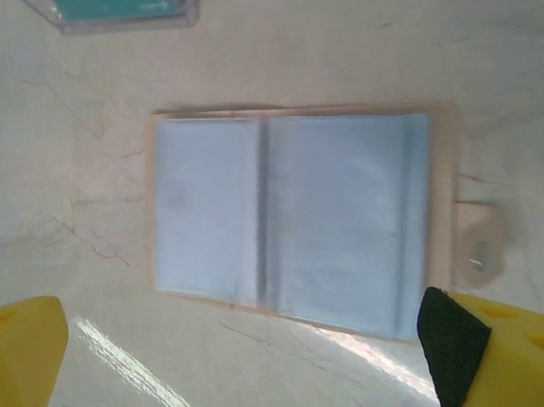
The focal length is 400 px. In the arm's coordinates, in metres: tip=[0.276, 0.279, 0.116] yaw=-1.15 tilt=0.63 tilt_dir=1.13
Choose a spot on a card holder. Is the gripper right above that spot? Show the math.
Card holder: at (293, 215)
Going straight down, the gripper lands at: (333, 243)
Gap right in the image ≈ -0.018 m
Gap up in the image ≈ 0.011 m
Image right, in the arm's axes = (cos(yaw), sin(yaw)) = (cos(-1.15), sin(-1.15)) = (0.408, -0.913)
Image up, in the arm's axes = (-sin(yaw), cos(yaw)) = (0.913, 0.408)
Move = gap right × image right + gap up × image up = -0.018 × (0.408, -0.913) + 0.011 × (0.913, 0.408) = (0.003, 0.021) m
New position = tip + move = (0.276, 0.279) + (0.003, 0.021) = (0.279, 0.300) m
Length of the move = √(0.003² + 0.021²) = 0.021 m
Lined up (within 0.02 m)? 0.021 ≥ 0.02, so no
